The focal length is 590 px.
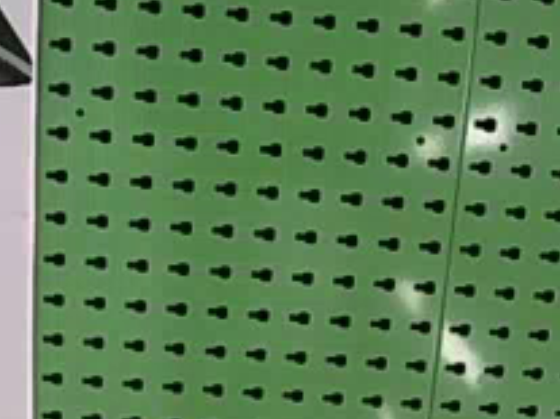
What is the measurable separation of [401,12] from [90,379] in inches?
21.29

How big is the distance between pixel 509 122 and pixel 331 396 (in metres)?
0.36

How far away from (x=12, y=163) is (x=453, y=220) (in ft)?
1.56

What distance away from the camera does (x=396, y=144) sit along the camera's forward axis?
0.63 meters

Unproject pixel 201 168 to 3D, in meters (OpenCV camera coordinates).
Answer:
(-0.086, -0.043, 0.652)

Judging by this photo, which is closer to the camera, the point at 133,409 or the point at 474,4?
the point at 474,4

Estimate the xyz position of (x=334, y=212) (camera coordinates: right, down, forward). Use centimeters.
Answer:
(5.9, 0.4, 64.0)

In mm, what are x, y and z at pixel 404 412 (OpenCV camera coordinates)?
(142, 232, 646)

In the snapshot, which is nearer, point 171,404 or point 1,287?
point 1,287

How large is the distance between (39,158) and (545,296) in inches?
23.08

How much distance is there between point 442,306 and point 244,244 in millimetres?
230

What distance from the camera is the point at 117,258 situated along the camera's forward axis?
0.67m

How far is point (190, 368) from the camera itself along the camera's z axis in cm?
67.8

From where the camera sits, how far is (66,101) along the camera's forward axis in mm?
646

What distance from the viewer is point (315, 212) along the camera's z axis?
25.25 inches

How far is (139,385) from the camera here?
69.2 centimetres

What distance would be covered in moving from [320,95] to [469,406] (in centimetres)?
38.4

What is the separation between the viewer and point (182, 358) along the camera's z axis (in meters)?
0.68

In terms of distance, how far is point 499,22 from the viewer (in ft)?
2.04

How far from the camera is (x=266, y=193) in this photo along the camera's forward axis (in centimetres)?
65.7
